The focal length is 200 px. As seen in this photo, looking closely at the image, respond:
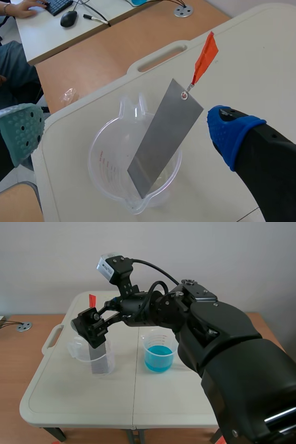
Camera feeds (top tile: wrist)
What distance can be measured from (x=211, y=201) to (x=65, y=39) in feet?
2.566

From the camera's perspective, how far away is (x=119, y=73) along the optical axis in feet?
2.179

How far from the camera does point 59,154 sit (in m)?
0.308

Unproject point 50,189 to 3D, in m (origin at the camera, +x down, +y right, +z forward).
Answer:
(0.112, -0.140, 0.284)

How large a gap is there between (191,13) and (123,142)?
2.234 feet

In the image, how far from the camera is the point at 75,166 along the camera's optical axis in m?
0.294

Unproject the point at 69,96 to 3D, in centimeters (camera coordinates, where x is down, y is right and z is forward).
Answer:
(-4.7, -25.4, 64.8)

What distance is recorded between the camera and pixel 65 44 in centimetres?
77.7

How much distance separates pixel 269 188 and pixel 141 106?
0.554ft

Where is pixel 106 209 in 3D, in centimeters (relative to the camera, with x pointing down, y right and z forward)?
(12.8, -5.3, 25.8)

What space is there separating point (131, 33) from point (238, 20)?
0.449 metres

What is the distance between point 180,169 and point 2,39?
2466 millimetres

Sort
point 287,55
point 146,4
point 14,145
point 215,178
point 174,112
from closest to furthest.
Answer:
point 14,145
point 174,112
point 215,178
point 287,55
point 146,4

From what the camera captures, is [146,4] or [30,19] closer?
[146,4]

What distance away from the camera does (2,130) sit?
0.270 ft

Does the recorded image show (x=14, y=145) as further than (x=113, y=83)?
No

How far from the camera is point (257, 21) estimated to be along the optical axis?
378 millimetres

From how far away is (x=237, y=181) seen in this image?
0.250m

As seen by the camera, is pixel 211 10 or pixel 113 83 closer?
pixel 113 83

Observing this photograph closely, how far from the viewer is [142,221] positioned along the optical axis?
0.246 meters

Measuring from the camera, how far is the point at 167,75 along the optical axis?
0.349 meters

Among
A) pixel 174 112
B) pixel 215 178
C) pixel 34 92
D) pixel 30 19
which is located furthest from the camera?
pixel 34 92

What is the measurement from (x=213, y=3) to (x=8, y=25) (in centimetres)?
230.0
